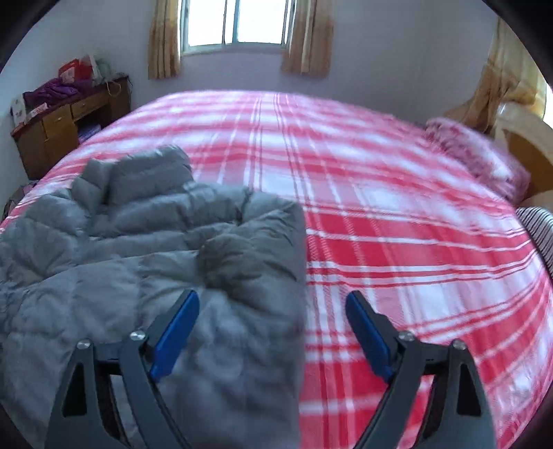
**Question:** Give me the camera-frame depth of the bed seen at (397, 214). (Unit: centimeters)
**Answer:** 25.6 cm

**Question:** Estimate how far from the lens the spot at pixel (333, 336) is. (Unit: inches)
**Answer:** 5.7 in

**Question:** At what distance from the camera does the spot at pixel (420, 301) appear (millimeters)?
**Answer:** 165 mm

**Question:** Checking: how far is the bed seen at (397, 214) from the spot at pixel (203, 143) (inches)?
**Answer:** 13.8 in

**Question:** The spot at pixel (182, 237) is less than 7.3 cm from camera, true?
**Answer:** nope

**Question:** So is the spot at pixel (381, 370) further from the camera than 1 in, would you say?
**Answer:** yep

